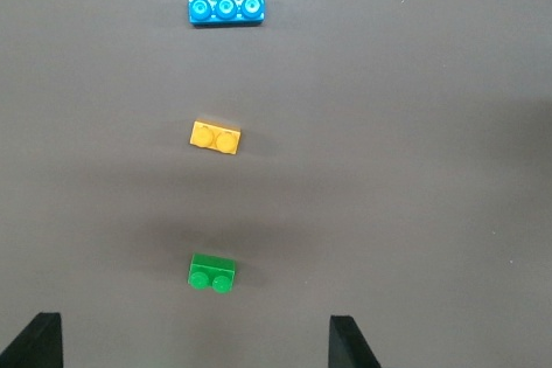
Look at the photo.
Sweeping a ruler's edge bottom-to-top across the picture, which object does it meet first, the green brick at (214, 271) or the yellow block at (208, 136)?
The green brick

Trimming the image upward from its lower edge, which of the green brick at (214, 271) or the blue three-stud brick at (229, 8) is the last to be trimmed off?
The blue three-stud brick

A scanner reads this picture one horizontal line at a time, beginning with the top line. Which of the yellow block at (208, 136) or the blue three-stud brick at (229, 8) does it reach first?
The blue three-stud brick

